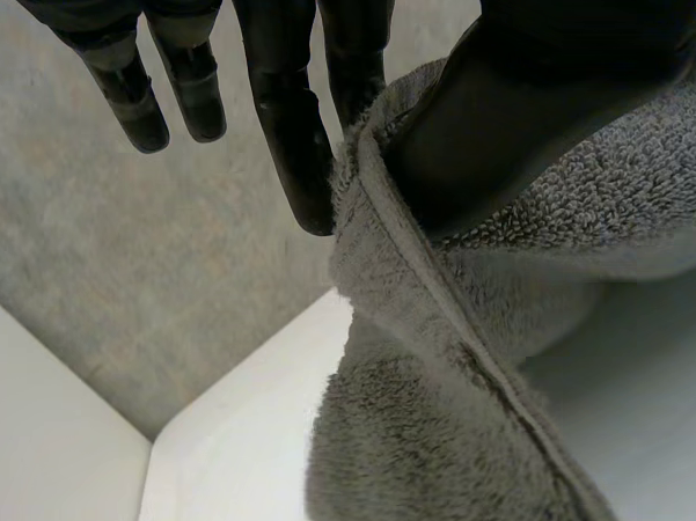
What distance is the surface at (27, 141) from the camera at? No need to be exact.
About 59 centimeters.
From the camera, how far is the surface at (235, 264)? No need to be exact.
The surface at (235, 264) sits about 70 centimeters away.
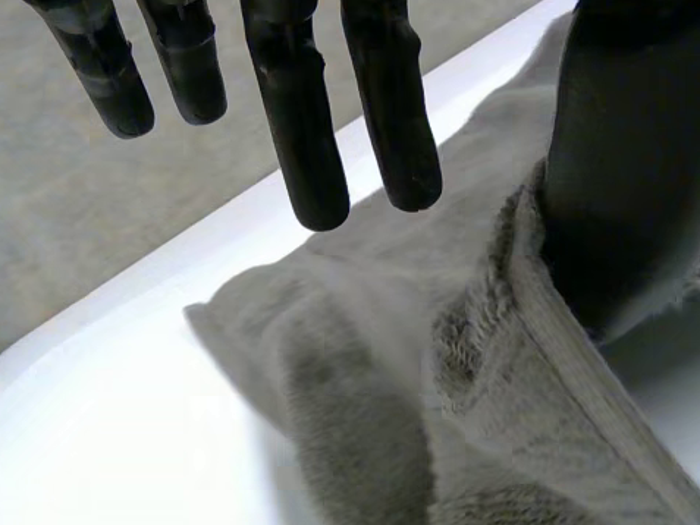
What distance is the surface at (330, 82) from the camera at? No need to be exact.
About 69 centimeters.
From the camera, how far is the surface at (168, 272)? No need to be exact.
The surface at (168, 272) sits about 59 centimeters away.
